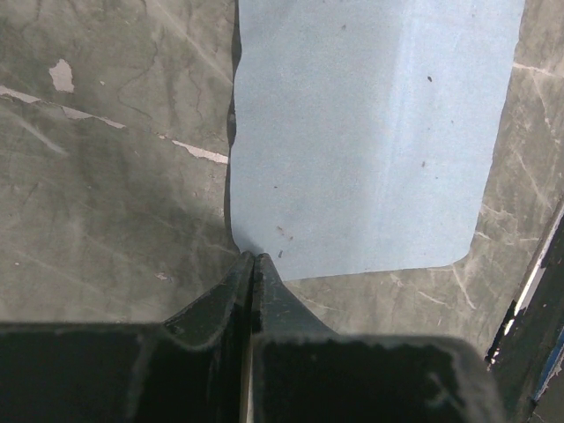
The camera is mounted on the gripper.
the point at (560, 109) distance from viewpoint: 8 inches.
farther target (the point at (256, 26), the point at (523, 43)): The point at (523, 43).
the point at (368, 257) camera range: 7 inches.
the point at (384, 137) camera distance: 6 inches.
